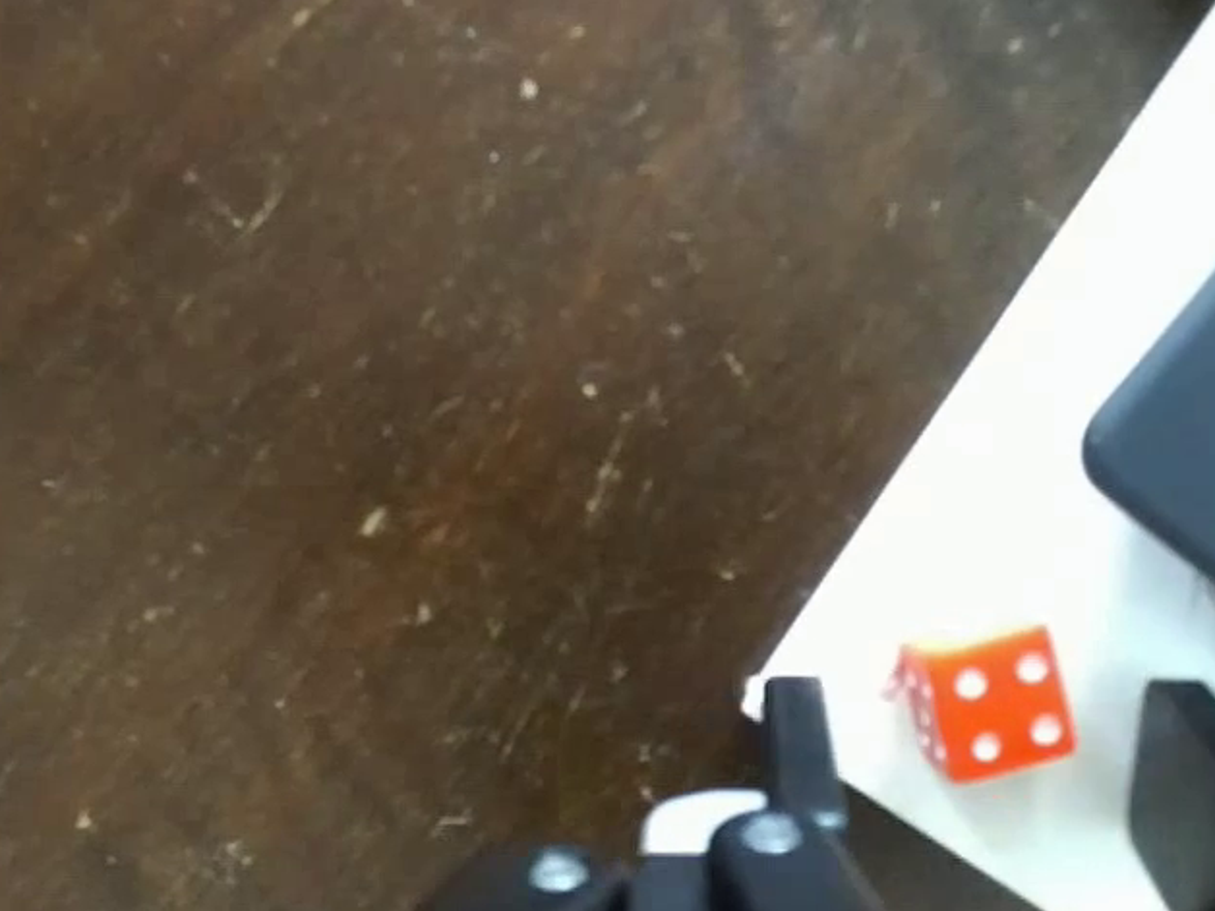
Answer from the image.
Let's figure out how wide the orange die is. Reply in plain English.
=> Something like 18 mm.
Depth to the orange die, please. Reply in plain English.
=> Somewhere near 157 mm.
